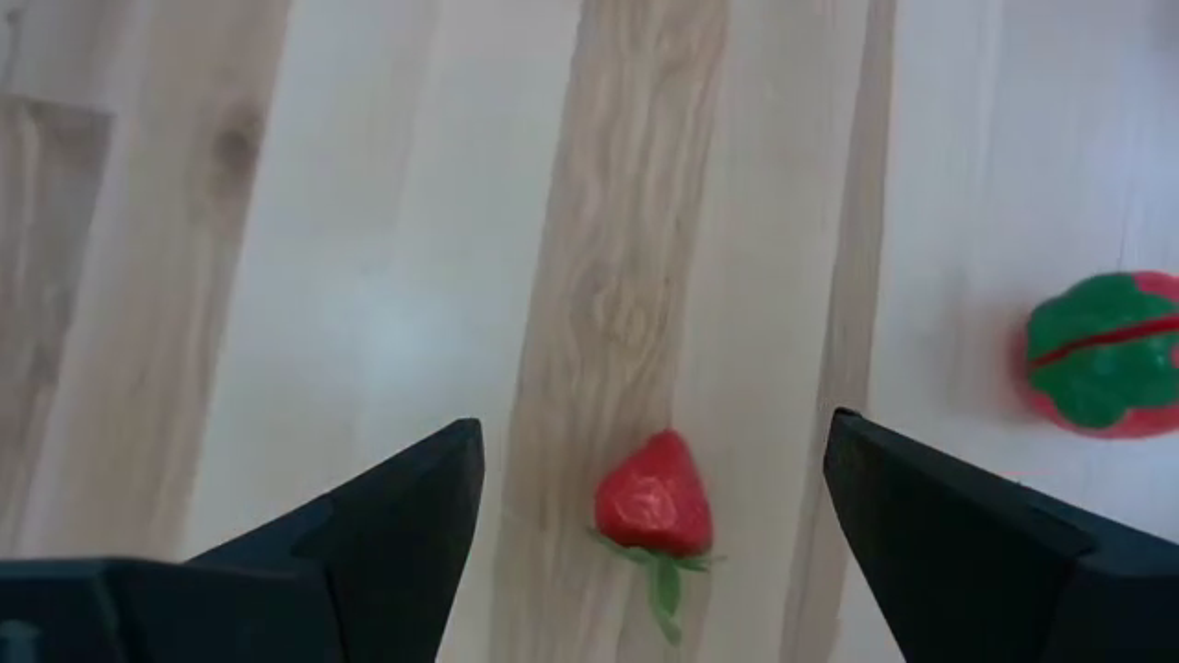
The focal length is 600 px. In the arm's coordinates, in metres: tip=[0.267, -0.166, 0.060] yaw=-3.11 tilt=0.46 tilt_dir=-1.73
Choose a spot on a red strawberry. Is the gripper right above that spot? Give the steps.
Red strawberry: pixel (656, 498)
Going straight down, the gripper lands at: (610, 425)
Offset right in the image ≈ 0.009 m
Offset up in the image ≈ -0.016 m
Image right, in the arm's axes = (cos(yaw), sin(yaw)) = (cos(-3.11), sin(-3.11)) = (-1.000, -0.032)
Image up, in the arm's axes = (-sin(yaw), cos(yaw)) = (0.032, -1.000)
Move = offset right * image right + offset up * image up = 0.009 * (-1.000, -0.032) + (-0.016) * (0.032, -1.000) = (-0.010, 0.016) m
New position = tip + move = (0.267, -0.166) + (-0.010, 0.016) = (0.257, -0.150) m
Distance to move = sqrt((-0.010)^2 + 0.016^2) = 0.019 m
Lined up (within 0.02 m)? 0.019 < 0.02, so yes
